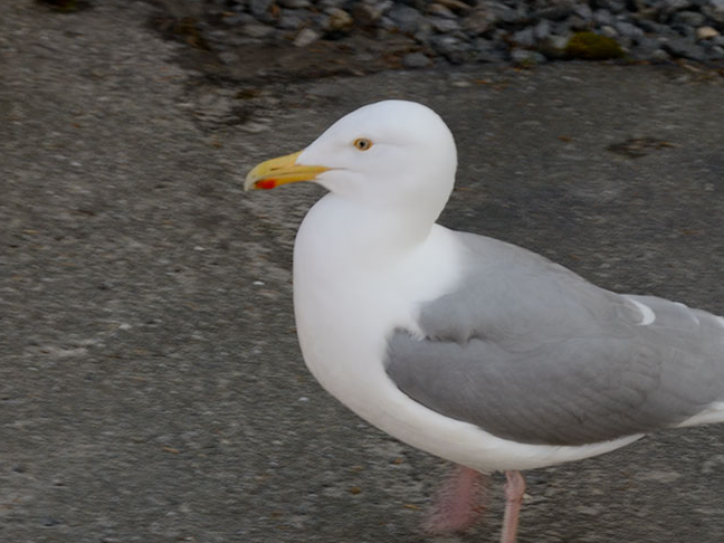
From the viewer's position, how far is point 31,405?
3631mm

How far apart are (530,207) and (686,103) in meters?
0.95

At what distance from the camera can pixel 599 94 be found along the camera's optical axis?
518cm

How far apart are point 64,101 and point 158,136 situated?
1.24ft

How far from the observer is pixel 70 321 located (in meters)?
3.96

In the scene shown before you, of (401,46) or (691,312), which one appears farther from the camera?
(401,46)

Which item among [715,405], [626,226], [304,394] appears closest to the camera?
[715,405]

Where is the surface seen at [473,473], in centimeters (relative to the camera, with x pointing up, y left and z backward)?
(-49, -27, -342)

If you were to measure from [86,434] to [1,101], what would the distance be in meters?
1.74

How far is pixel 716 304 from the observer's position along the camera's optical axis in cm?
413

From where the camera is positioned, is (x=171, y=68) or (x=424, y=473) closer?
(x=424, y=473)

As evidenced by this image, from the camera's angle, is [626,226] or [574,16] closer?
[626,226]

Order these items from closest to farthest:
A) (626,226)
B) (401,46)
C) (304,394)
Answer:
(304,394) < (626,226) < (401,46)

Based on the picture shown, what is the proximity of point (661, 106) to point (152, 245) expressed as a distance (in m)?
1.96

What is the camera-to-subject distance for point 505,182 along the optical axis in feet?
15.4

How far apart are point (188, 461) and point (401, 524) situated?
0.55 m

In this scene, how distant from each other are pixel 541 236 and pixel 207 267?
1.04m

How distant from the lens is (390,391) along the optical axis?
298 cm

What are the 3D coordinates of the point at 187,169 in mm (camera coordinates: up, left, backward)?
(331, 567, -4683)

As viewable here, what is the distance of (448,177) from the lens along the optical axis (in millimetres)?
3033

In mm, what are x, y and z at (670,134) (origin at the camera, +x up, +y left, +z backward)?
(478, -1077, -4960)

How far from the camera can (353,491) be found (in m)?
3.45

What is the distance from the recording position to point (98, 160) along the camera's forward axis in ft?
15.4
